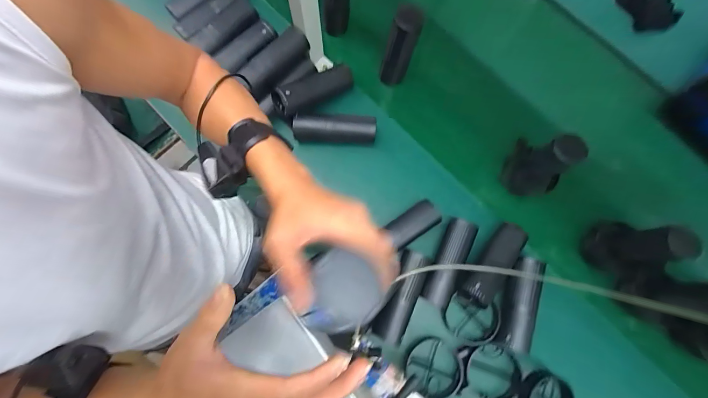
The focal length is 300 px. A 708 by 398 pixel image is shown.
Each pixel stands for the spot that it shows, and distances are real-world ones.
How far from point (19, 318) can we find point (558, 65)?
3.462 ft

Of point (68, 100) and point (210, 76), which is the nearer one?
point (68, 100)

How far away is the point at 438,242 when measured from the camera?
0.571 meters

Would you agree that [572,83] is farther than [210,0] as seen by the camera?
Yes

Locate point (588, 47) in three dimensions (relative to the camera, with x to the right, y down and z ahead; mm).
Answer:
(575, -372, 743)

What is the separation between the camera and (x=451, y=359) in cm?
55.5

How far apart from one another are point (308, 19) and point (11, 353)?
55.8 cm

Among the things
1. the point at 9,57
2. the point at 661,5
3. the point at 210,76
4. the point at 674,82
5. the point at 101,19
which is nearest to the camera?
the point at 9,57

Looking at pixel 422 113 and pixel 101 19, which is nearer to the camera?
pixel 101 19

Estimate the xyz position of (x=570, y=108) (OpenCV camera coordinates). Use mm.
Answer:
(583, -243, 816)

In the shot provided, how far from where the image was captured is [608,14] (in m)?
1.151

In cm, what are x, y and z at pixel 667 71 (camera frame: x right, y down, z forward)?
(92.5, -37.6, 89.2)

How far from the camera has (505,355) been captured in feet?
1.809

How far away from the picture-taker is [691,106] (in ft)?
2.037

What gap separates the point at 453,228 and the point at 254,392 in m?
0.447

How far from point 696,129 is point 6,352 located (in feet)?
3.543

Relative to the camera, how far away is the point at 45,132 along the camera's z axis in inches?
7.43

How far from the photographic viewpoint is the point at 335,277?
229 mm

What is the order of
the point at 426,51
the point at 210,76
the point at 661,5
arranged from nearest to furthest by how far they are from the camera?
the point at 210,76
the point at 426,51
the point at 661,5

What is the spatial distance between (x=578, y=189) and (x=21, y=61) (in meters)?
1.074

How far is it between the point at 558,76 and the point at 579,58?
0.056 meters

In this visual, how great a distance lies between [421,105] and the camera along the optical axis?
632 millimetres

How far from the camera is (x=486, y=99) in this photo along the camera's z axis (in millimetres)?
606
